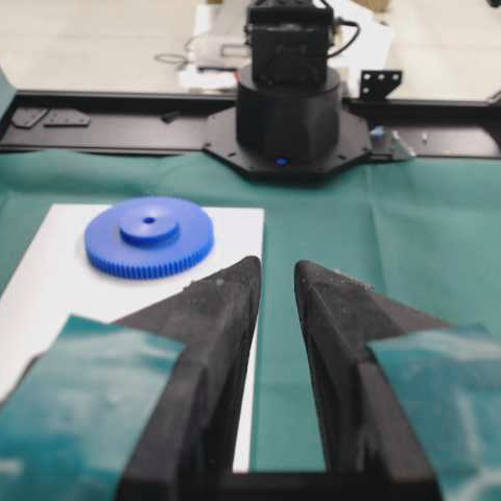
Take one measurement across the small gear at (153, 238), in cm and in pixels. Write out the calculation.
Physical size ≈ 13.3 cm
Edges: (85, 238), (213, 238)
Apparent size = 213 - 85 = 128 px
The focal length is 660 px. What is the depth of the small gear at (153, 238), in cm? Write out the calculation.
Depth = focal length * physical size / apparent size = 660 * 13.3 / 128 = 68.6 cm
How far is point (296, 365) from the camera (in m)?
0.562
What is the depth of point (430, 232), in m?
0.758
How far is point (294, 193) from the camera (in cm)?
82.2
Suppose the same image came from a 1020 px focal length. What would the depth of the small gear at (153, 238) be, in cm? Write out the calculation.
Depth = focal length * physical size / apparent size = 1020 * 13.3 / 128 = 106.0 cm
